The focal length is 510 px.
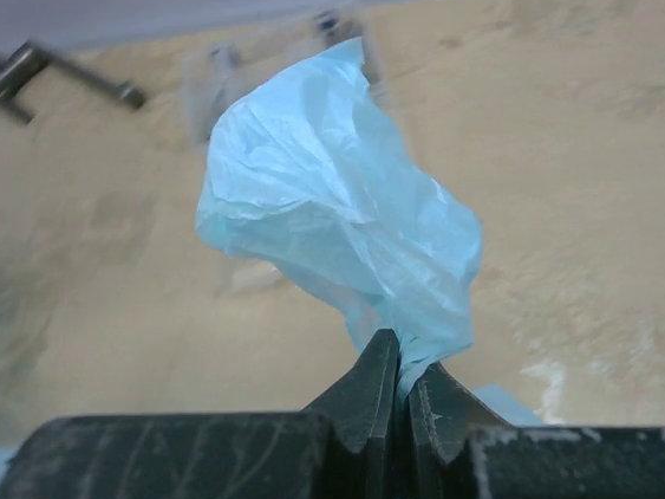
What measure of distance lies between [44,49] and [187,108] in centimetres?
22.0

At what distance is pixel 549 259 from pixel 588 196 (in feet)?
0.226

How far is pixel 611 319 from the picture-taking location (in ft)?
1.221

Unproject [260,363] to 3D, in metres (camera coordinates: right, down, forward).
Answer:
(-0.059, 0.096, 0.444)

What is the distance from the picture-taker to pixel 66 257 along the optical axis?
551 mm

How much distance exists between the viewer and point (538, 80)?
479 mm

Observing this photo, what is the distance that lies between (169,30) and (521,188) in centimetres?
47.1

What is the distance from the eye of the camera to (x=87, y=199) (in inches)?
22.67

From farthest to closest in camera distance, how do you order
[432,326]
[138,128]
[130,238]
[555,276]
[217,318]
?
[138,128]
[130,238]
[217,318]
[555,276]
[432,326]

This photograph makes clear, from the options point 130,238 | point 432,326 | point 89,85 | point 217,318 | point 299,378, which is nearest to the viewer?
point 432,326

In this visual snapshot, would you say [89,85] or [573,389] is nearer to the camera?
[573,389]

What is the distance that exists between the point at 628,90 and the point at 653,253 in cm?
16.7

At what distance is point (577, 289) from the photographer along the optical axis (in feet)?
1.278

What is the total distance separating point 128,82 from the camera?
1.964 feet

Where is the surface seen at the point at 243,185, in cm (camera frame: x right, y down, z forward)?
(-1.8, -1.3, 11.1)

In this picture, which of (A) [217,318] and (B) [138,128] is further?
(B) [138,128]

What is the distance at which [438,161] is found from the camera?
474 mm

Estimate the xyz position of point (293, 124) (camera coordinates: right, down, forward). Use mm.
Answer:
(-8, -28, 117)

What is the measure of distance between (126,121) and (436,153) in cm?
35.3

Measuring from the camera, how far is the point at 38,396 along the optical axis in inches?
19.47

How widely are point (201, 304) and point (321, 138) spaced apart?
393 millimetres

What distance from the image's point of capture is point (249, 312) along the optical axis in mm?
467

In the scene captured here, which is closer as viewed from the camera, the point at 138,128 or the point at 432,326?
the point at 432,326
